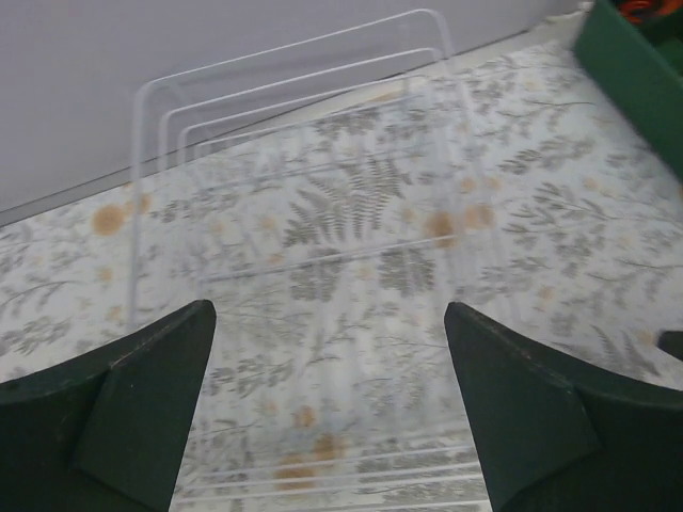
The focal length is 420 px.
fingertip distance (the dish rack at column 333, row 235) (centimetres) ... 31.1
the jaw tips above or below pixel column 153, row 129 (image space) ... below
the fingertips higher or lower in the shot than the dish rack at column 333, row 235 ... lower
